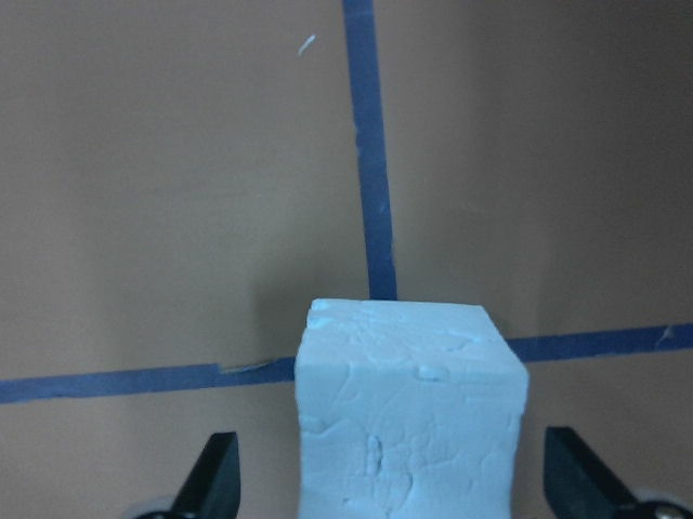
<question>Gripper-to-block at (413,388) alignment offset, please. Answer in inches. A rough figure will do. Return JSON. Use signs: + is right and down.</question>
<answer>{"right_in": 0, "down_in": -1}</answer>
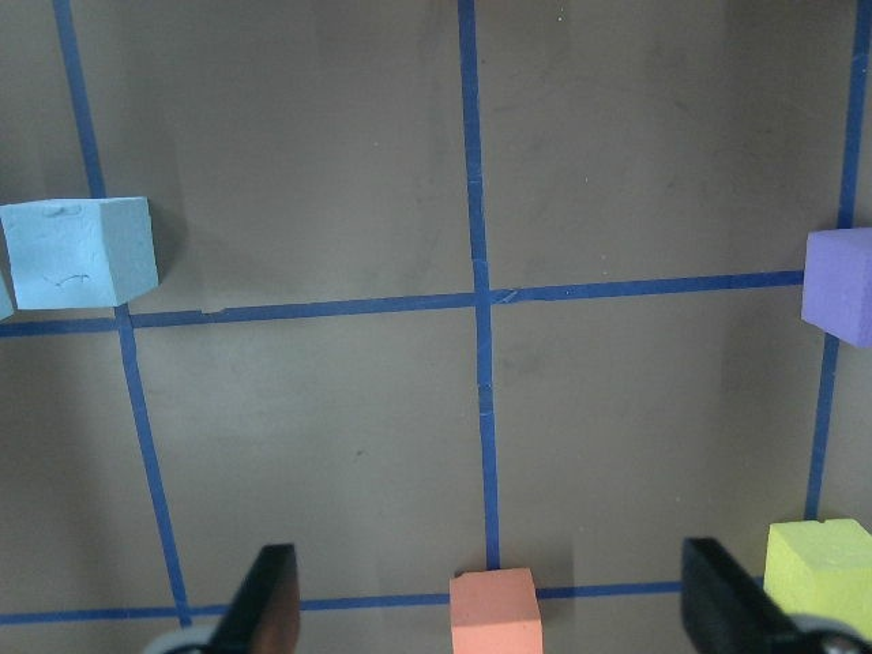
<question>Gripper-to-yellow block at (819,562) alignment offset, please. Answer in inches. A rough figure will do. Return JSON. Use signs: + is right and down.</question>
<answer>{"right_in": 10, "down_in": 5}</answer>
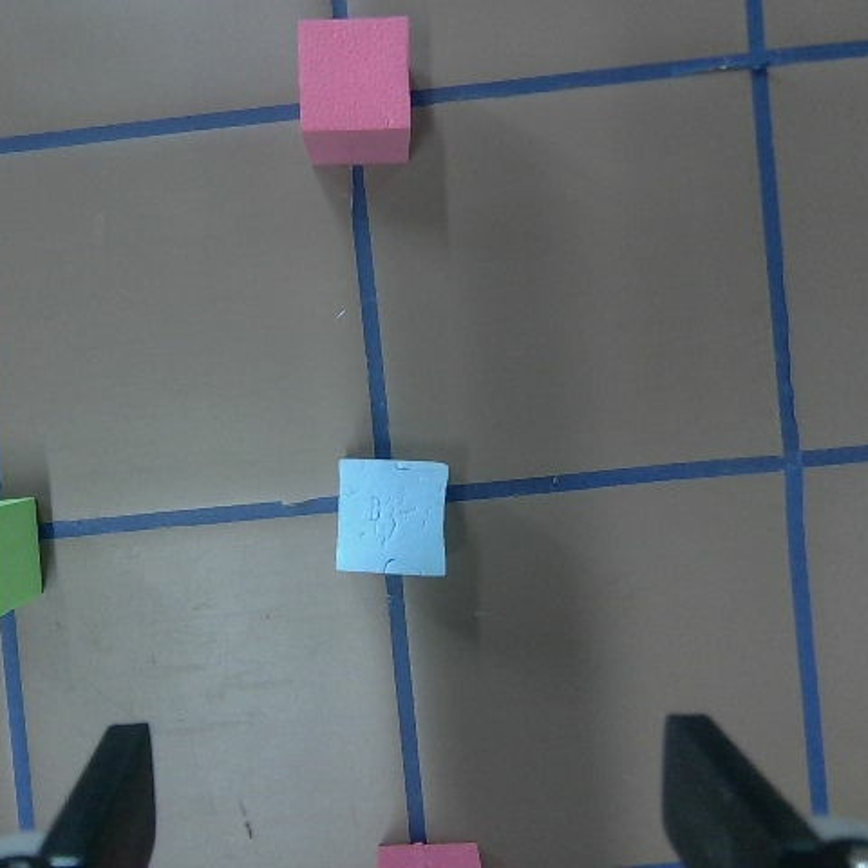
<question>Gripper-to-block at (351,58) alignment offset, please. Answer in inches. A rough figure will do. Return JSON. Use signs: + is right and down.</question>
<answer>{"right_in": 0, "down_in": -9}</answer>
